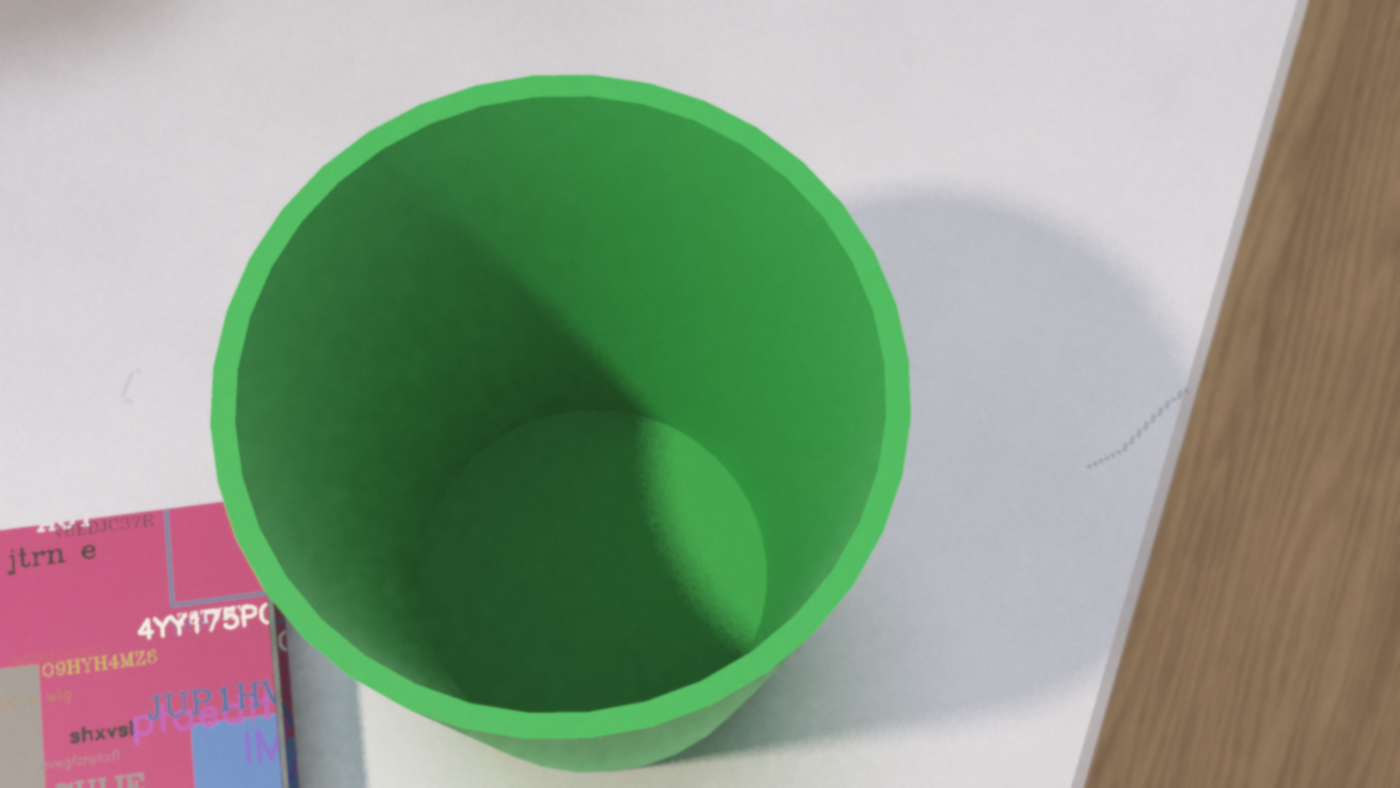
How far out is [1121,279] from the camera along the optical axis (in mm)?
413

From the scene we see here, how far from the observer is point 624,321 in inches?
14.76

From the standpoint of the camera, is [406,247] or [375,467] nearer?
[406,247]

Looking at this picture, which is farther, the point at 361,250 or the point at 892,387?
the point at 361,250

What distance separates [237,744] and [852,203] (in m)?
0.130

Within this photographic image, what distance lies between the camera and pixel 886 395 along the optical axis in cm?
31.0

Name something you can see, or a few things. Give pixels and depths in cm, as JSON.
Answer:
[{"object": "cup", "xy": [562, 414], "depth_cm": 40.2}]

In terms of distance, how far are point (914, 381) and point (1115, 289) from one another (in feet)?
0.117

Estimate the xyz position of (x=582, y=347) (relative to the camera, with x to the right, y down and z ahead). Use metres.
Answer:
(-0.017, -0.007, 0.383)

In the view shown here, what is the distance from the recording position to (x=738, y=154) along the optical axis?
32.3 cm

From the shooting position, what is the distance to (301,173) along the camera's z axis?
1.375ft

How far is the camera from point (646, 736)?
1.034 ft

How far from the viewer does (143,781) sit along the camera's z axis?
370 millimetres

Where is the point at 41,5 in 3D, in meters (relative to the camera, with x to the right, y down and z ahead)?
(-0.109, -0.064, 0.429)

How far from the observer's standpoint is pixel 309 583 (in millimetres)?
317

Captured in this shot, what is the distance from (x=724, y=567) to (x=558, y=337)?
0.146 ft

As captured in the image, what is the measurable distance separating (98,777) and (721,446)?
10.3 cm

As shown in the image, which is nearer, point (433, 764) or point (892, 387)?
point (892, 387)
